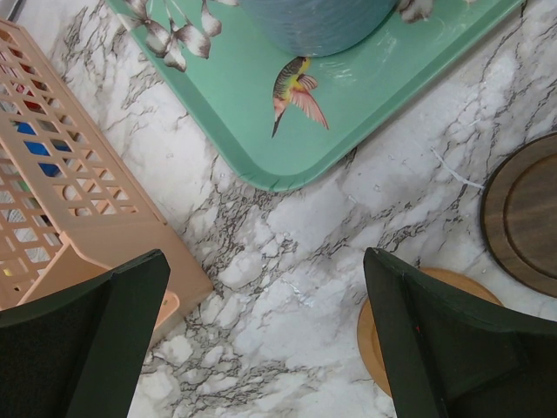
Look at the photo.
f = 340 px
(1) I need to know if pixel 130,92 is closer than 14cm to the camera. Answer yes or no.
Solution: no
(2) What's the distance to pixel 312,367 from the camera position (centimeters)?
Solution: 23.9cm
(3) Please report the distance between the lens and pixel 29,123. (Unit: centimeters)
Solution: 24.2cm
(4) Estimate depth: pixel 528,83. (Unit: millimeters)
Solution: 185mm
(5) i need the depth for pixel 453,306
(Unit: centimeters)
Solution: 8.2cm
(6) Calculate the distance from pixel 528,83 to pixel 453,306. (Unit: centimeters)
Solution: 16.8cm
